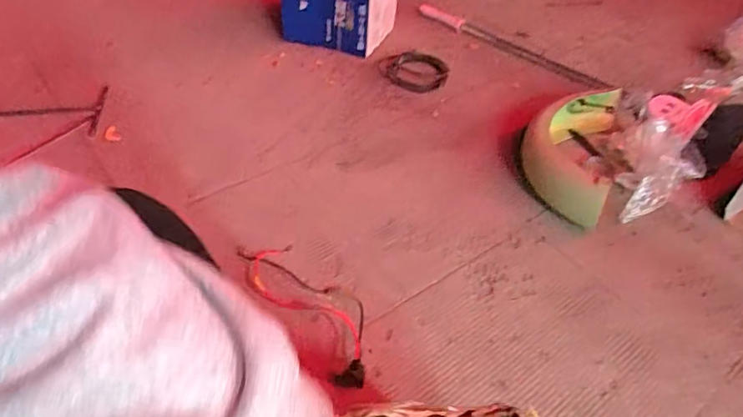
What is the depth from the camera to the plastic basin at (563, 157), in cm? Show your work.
Opposite edges: (586, 91), (585, 228)
True size across the view ≈ 27.9 cm
Size in pixels = √((586 - 585)² + (228 - 91)²) = 137 px
Focal length ≈ 530 px
Depth = focal length · true size / size in pixels = 530 · 27.9 / 137 = 107.9 cm
